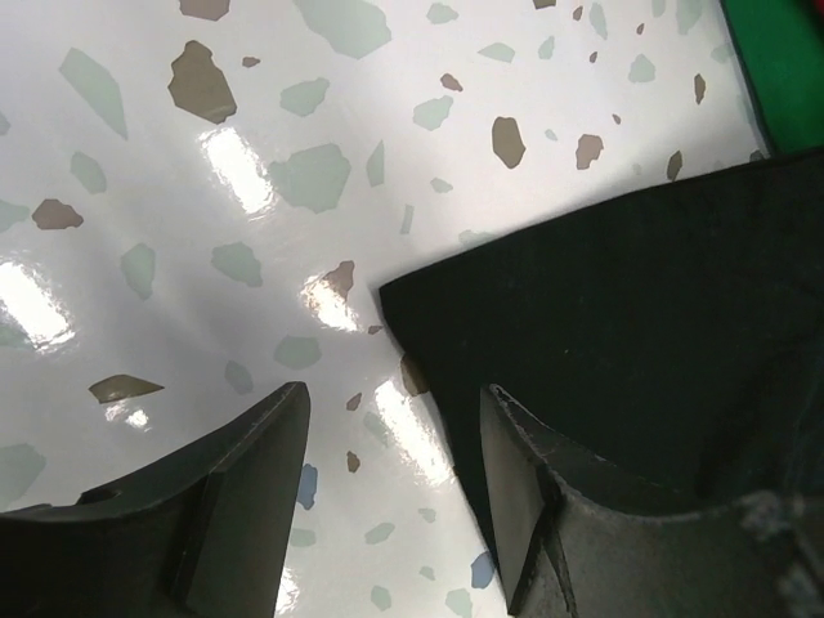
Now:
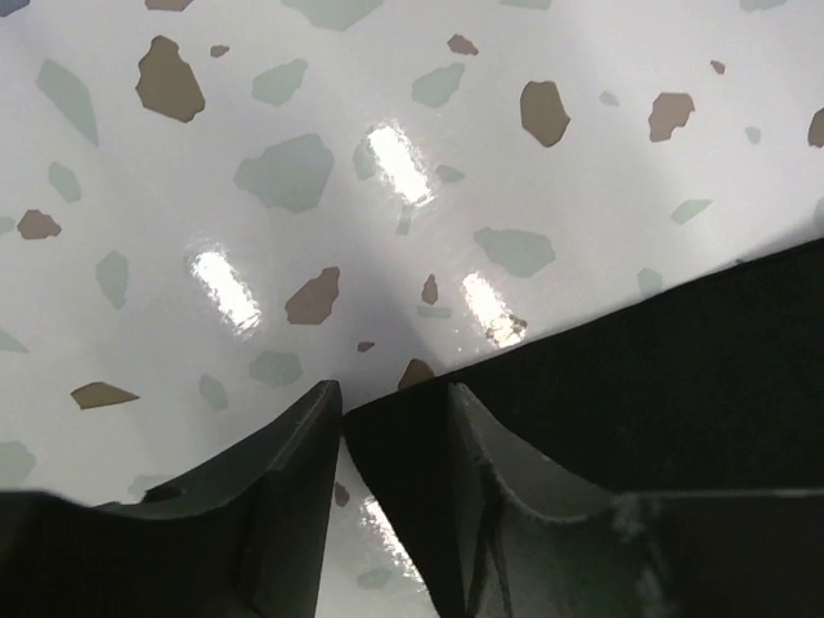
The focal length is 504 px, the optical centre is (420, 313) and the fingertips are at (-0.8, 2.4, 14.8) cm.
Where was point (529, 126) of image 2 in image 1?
[498, 152]
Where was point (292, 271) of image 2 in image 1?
[313, 264]
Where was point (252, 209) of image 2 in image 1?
[278, 207]
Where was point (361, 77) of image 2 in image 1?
[373, 100]
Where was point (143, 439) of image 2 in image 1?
[166, 429]
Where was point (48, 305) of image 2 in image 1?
[65, 298]
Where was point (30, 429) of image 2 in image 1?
[40, 429]
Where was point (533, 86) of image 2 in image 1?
[501, 121]
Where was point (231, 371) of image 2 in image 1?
[255, 356]
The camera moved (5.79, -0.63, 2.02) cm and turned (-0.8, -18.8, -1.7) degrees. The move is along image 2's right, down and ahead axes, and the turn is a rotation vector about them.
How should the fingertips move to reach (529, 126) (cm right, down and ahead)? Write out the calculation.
Same point in image 1: (498, 152)
Lens distortion: small
Corrected for the turn = (498, 152) rotated by (0.8, 18.8, 1.7) degrees = (690, 130)
Shift in x = 690 - 529 = 161 px
Pixels from centre = 690 - 420 = 270 px
Depth = (focal length * move right - pixels from centre * move ahead) / shift = (504 * 5.79 - 270 * 2.02) / 161 = (2918.16 - 545.4) / 161 = 2372.76 / 161 = 14.7 cm
Right of the camera = (x - centre x) * depth / focal length = (529 - 420) * 14.7 / 504 = 3.2 cm
Down from the camera = (y - centre y) * depth / focal length = (126 - 313) * 14.7 / 504 = -5.5 cm
Offset = (right, down, depth) - fingertips = (3.2, -5.5, 14.7) - (-0.8, 2.4, 14.8) = (4.0, -7.9, -0.1) cm
Would the fingertips close on that exact spot? no
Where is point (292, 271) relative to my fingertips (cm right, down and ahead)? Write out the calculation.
Same point in image 1: (313, 264)
Lens distortion: small
Corrected for the turn = (313, 264) rotated by (0.8, 18.8, 1.7) degrees = (482, 257)
Shift in x = 482 - 292 = 190 px
Pixels from centre = 482 - 420 = 62 px
Depth = (focal length * move right - pixels from centre * move ahead) / shift = (504 * 5.79 - 62 * 2.02) / 190 = (2918.16 - 125.24) / 190 = 2792.92 / 190 = 14.7 cm
Right of the camera = (x - centre x) * depth / focal length = (292 - 420) * 14.7 / 504 = -3.7 cm
Down from the camera = (y - centre y) * depth / focal length = (271 - 313) * 14.7 / 504 = -1.2 cm
Offset = (right, down, depth) - fingertips = (-3.7, -1.2, 14.7) - (-0.8, 2.4, 14.8) = (-2.9, -3.6, -0.1) cm
Would the fingertips close on that exact spot? no
